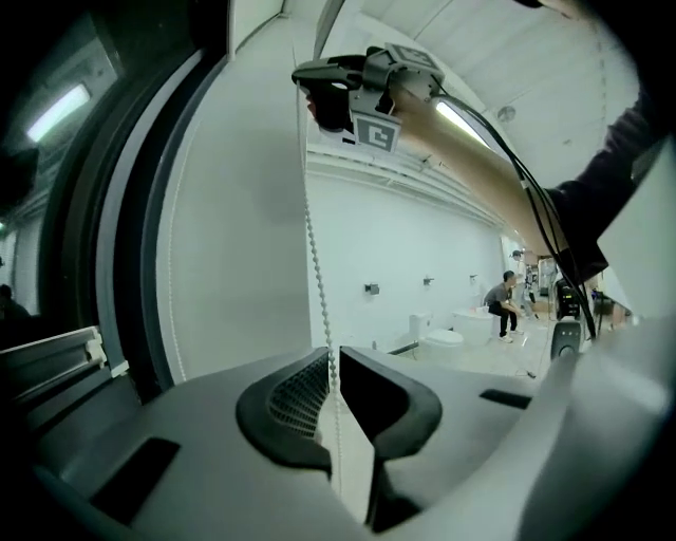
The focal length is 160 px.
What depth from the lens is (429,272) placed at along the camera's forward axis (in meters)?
2.442

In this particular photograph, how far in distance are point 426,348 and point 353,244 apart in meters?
1.749

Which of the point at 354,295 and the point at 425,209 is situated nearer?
the point at 354,295

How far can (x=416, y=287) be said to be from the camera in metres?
2.345

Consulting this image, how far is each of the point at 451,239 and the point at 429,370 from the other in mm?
3450

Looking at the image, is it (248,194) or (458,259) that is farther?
(458,259)

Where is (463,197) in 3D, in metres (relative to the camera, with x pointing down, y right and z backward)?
(-1.350, 2.308, -2.336)

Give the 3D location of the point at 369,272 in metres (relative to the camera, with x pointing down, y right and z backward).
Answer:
(0.024, 0.417, -2.076)

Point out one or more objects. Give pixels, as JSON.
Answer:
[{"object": "bead chain", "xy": [314, 264]}]

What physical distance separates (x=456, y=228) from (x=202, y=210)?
3746mm

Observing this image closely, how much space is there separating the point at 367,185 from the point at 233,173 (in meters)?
2.234

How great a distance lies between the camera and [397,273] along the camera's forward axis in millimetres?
2224

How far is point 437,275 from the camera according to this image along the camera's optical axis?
251.7 centimetres

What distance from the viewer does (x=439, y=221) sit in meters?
2.575

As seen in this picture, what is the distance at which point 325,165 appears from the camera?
1.774 meters

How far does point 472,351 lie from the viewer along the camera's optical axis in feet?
6.831

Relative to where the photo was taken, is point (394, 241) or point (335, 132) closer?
point (335, 132)

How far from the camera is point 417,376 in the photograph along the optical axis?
0.062 m
